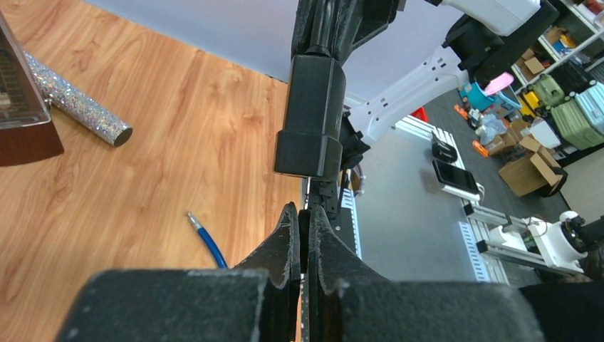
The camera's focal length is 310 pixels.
For pixel (585,197) and pixel (372,236), whose distance to the camera is larger? Answer in a sentence.
Answer:
Ranking pixel (585,197) and pixel (372,236) by depth, the farther comes out as pixel (585,197).
Depth reading at pixel (326,35) in millimetres? Answer in a sentence.
Answer:
Seen from the camera, pixel (326,35) lies at a depth of 129 mm.
Quick one: depth of pixel (337,276) in millimetres? Answer in a sentence.
Answer:
Judging by eye, pixel (337,276) is 69 mm from the camera.
How far is it from pixel (161,252) over to pixel (521,122) in millimetres? Answer in a sentence.
Answer:
distance from pixel (161,252) to pixel (521,122) is roughly 3982 mm
Estimate the camera's range to pixel (94,194). Give it in millimetres. Answer in a sentence.
Answer:
The depth of pixel (94,194) is 427 mm.
Compare pixel (521,122) with pixel (161,252): which one is closer to the camera? Answer in a sentence.
Answer:
Between pixel (521,122) and pixel (161,252), the lens is nearest to pixel (161,252).
Taking depth into account, what's the distance between pixel (585,197) and pixel (94,194) in millimetres? Answer in a sentence.
Answer:
A string stretched from pixel (585,197) to pixel (94,194) would measure 4401 mm.
